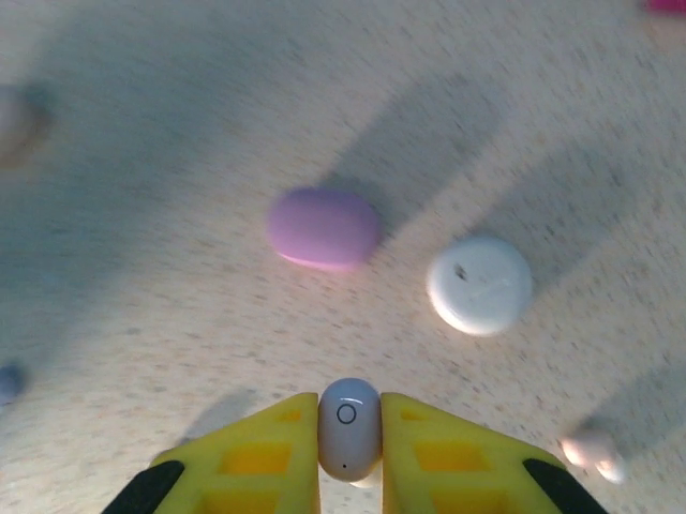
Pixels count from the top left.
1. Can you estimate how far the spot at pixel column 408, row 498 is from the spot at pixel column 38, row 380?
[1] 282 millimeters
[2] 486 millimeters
1
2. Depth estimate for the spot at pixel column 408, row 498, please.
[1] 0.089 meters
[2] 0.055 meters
2
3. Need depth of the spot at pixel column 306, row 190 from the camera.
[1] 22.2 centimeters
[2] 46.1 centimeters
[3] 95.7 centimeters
1
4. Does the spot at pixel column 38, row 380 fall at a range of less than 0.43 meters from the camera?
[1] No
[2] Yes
2
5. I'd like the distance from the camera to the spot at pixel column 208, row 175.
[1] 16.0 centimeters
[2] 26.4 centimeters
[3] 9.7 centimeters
2
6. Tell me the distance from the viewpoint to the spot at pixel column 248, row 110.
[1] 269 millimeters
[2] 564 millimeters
1
